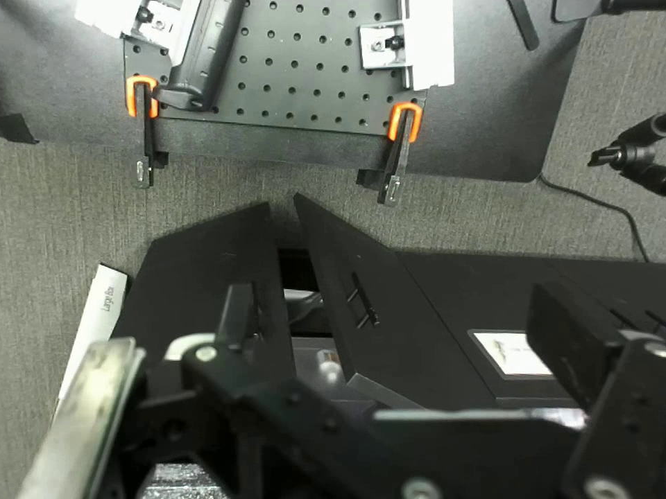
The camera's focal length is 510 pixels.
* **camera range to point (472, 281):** 123.5cm
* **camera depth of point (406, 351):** 73.2cm
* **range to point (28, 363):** 140.7cm
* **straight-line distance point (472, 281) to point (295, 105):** 82.8cm
